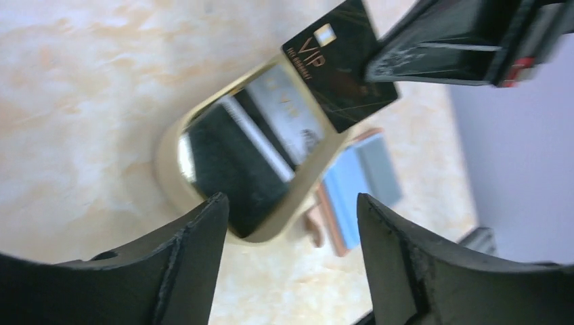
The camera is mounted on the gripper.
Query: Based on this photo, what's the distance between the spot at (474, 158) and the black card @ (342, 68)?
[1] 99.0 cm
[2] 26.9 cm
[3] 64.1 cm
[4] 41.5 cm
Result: [3] 64.1 cm
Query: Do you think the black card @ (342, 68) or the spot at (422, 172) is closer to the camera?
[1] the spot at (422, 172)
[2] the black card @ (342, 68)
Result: [2] the black card @ (342, 68)
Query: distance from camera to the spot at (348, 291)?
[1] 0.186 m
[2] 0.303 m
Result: [2] 0.303 m
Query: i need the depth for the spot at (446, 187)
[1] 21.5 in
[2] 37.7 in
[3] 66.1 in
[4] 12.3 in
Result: [1] 21.5 in
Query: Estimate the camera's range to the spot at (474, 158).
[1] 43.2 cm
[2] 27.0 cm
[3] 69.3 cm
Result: [3] 69.3 cm
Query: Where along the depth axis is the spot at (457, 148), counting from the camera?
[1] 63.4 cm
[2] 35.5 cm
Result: [1] 63.4 cm
